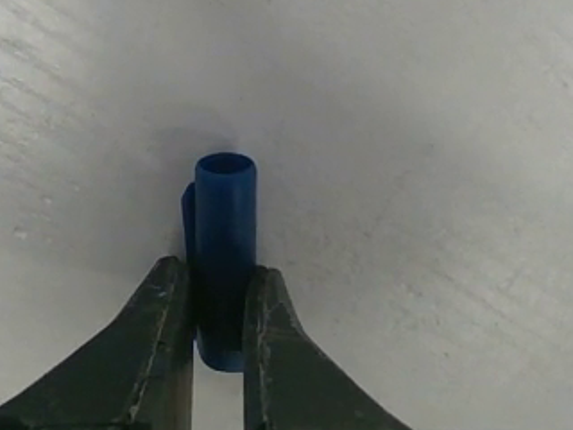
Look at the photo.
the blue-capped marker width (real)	0.5 in.
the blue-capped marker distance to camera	5.3 in.
